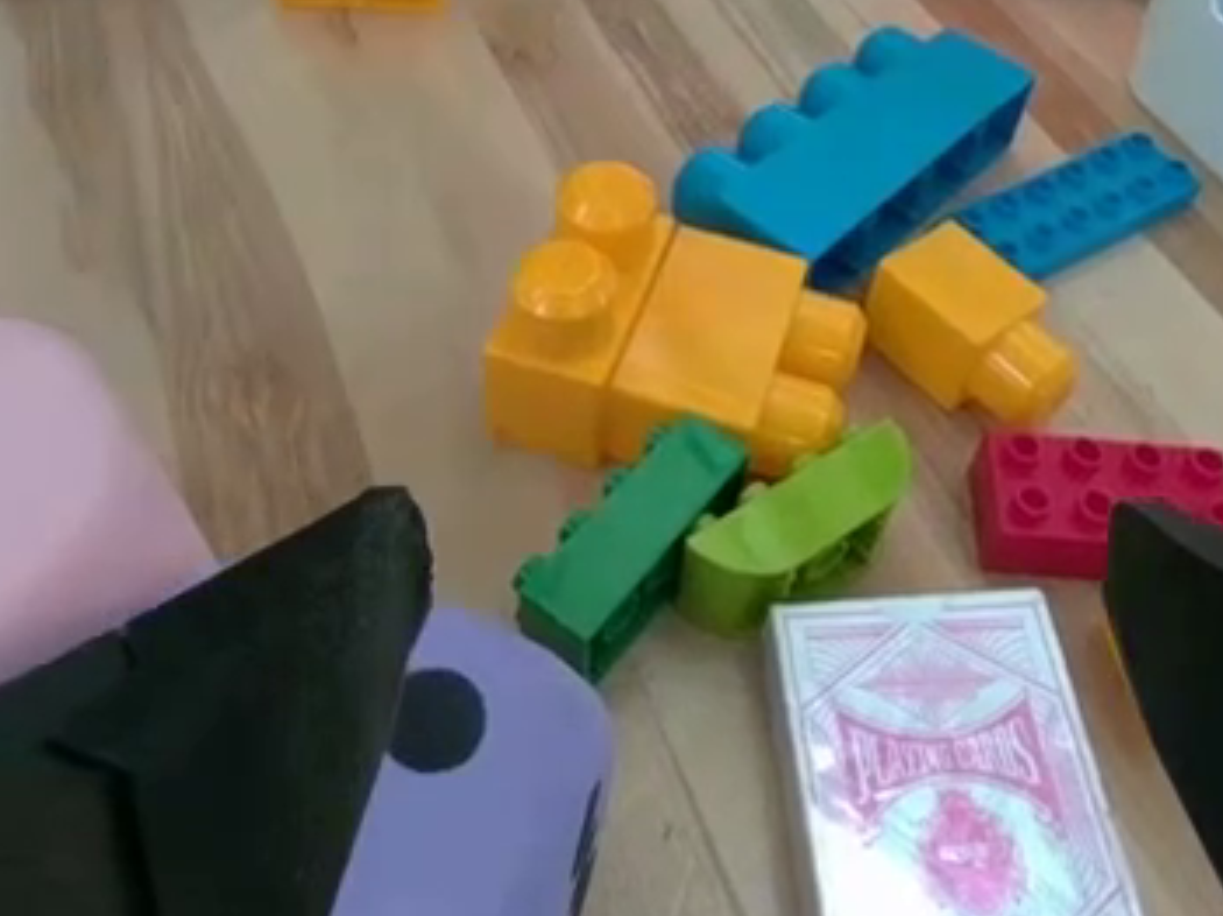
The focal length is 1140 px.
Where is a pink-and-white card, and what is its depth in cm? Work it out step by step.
Position in the image: (952, 812)
Endpoints: (798, 815), (1095, 766)
Span in pixels = √((1095 − 798)² + (815 − 766)²) = 301 px
Physical span ≈ 6.6 cm
Distance from the camera = focal length × physical span / span in pixels = 1140 × 6.6 / 301 = 25.0 cm
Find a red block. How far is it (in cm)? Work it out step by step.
Position in the image: (1053, 480)
Endpoints: (1100, 579), (1109, 443)
Span in pixels = √((1109 − 1100)² + (579 − 443)²) = 136 px
Physical span ≈ 3.5 cm
Distance from the camera = focal length × physical span / span in pixels = 1140 × 3.5 / 136 = 29.3 cm
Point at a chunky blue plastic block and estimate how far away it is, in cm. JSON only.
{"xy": [850, 166], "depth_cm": 34.6}
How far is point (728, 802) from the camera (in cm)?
25.2
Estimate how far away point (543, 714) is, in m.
0.184
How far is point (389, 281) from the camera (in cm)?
34.4
